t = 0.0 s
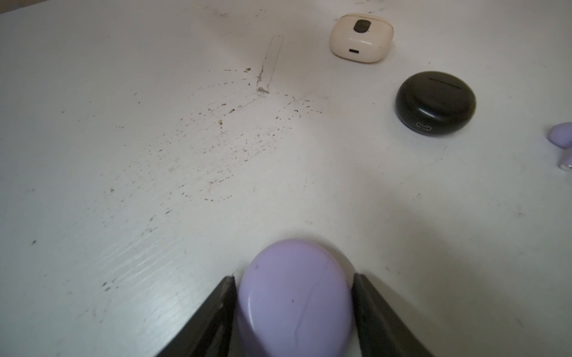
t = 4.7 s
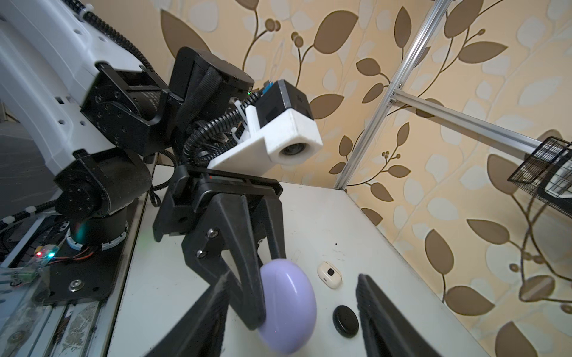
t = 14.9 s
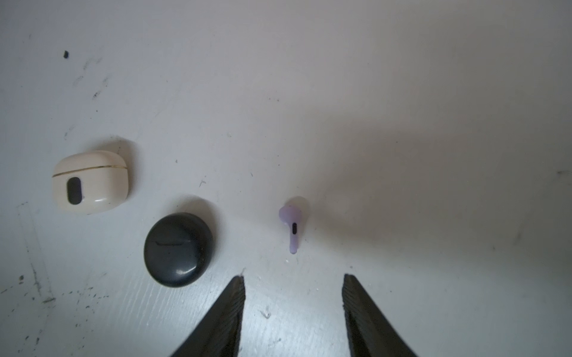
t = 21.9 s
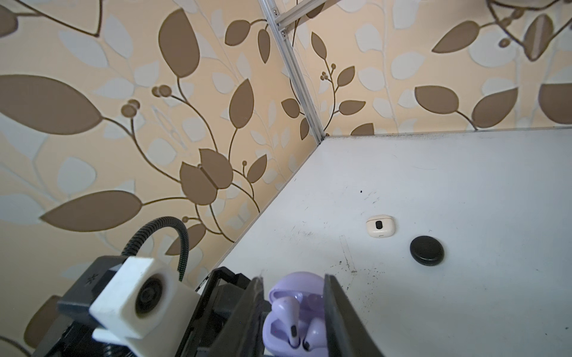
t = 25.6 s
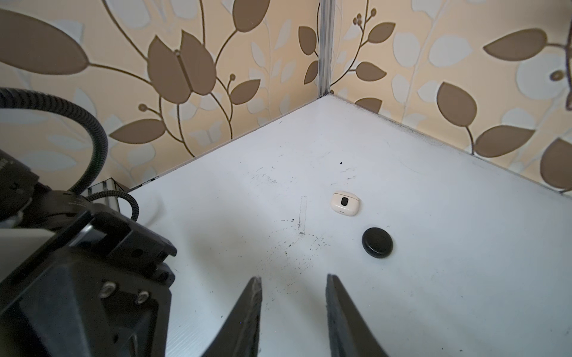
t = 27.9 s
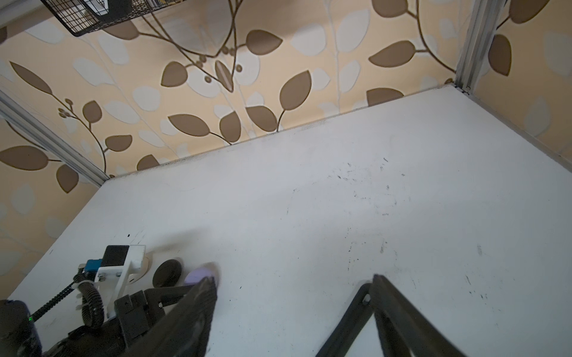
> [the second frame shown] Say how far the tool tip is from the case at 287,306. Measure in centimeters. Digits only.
3.4
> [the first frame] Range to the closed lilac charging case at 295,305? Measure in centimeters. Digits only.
8.0
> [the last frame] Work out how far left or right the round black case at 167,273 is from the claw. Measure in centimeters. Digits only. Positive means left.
+21.8
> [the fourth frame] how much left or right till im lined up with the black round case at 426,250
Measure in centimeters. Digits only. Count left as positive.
-22.8
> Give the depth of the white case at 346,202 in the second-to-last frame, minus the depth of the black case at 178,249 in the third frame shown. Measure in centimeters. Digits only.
24.6
